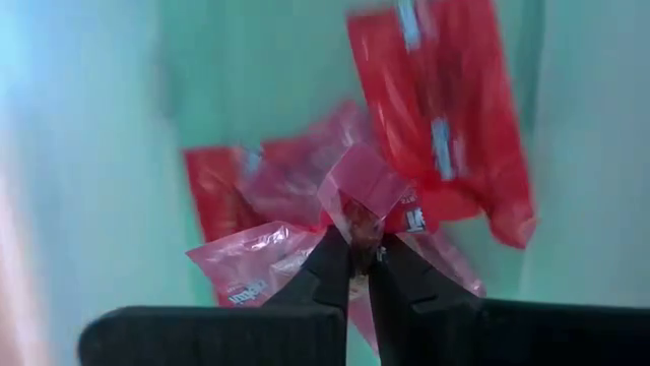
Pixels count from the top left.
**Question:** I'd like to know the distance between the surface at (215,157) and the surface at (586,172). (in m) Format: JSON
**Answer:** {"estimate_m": 0.166}

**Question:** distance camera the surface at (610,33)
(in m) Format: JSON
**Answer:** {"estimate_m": 0.133}

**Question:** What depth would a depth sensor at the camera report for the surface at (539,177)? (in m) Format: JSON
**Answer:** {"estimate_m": 0.146}

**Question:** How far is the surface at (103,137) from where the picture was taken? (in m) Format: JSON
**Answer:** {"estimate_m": 0.165}

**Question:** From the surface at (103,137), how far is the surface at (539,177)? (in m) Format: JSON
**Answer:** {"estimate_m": 0.211}

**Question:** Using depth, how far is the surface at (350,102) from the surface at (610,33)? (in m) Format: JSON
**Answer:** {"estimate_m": 0.109}

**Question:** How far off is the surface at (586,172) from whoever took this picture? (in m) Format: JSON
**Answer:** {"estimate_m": 0.144}

